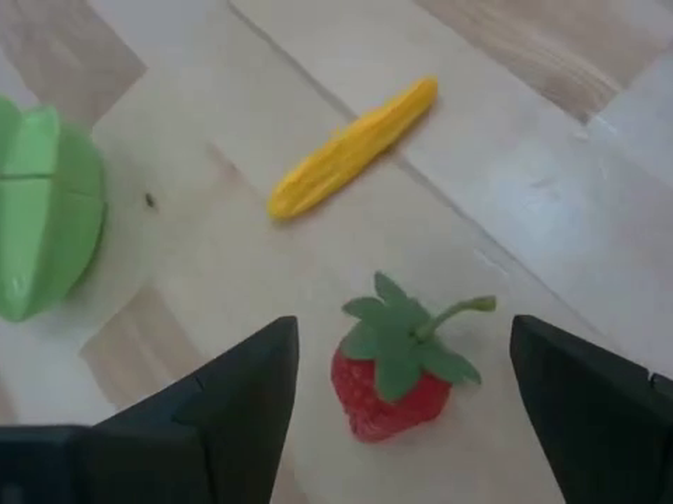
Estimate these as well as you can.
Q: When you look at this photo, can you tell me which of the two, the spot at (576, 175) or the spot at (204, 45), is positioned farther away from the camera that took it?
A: The spot at (204, 45).
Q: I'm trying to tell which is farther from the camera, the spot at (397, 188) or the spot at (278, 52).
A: The spot at (278, 52).
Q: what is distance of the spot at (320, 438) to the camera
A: 13.9 centimetres.
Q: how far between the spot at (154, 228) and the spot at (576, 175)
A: 14.7 centimetres.
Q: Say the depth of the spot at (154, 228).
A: 17.6 centimetres.
